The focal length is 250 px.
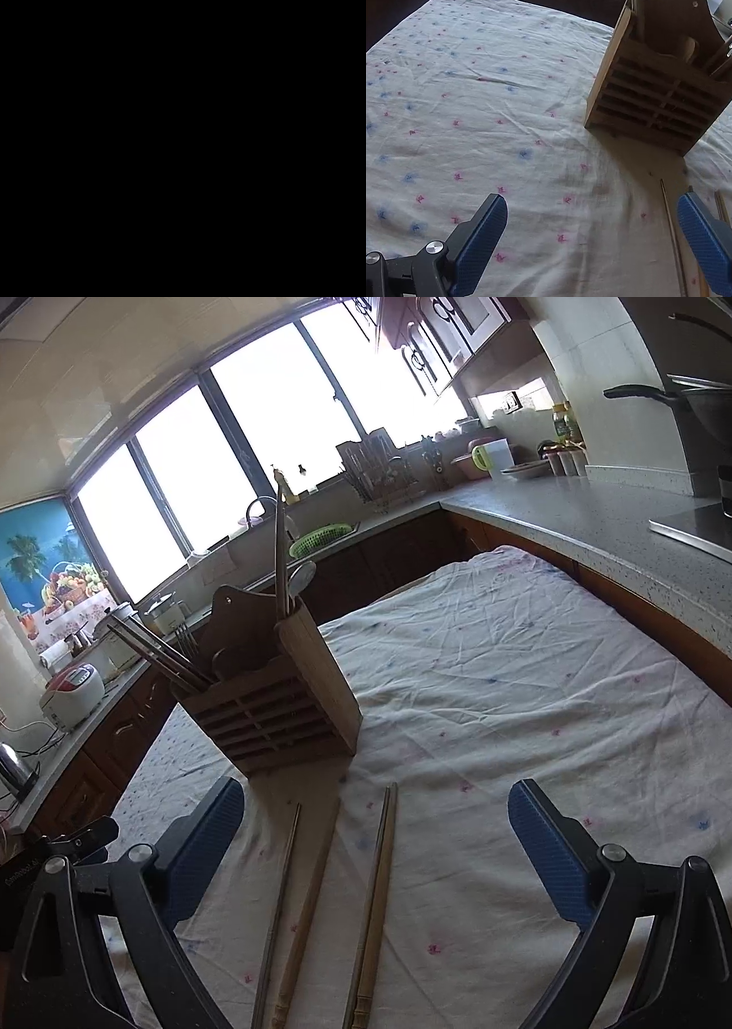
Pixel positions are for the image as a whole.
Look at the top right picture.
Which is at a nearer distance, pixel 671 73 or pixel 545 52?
pixel 671 73

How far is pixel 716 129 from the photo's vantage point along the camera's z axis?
36.3 centimetres

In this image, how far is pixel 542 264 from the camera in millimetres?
178

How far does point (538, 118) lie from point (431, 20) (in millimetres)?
299

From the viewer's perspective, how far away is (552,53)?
0.384 metres

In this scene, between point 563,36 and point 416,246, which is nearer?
point 416,246

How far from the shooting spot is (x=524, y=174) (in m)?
0.228

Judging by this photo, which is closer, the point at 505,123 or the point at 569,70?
the point at 505,123

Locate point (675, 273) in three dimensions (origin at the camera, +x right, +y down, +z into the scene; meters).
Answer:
(0.111, 0.119, 0.188)

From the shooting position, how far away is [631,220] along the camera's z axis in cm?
21.9

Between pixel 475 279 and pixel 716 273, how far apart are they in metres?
0.083

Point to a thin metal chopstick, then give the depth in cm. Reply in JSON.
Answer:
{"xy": [673, 240], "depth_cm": 21.0}

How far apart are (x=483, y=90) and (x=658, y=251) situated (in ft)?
0.846

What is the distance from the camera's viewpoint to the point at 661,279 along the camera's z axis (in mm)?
183

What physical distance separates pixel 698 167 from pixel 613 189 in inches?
5.66

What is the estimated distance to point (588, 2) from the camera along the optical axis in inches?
44.91

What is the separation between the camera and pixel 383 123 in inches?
8.67

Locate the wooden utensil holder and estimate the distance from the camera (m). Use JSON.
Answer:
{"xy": [663, 91], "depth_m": 0.235}

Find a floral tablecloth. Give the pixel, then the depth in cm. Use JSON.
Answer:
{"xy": [468, 115], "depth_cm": 25.6}

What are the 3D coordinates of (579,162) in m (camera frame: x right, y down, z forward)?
(0.031, 0.014, 0.252)
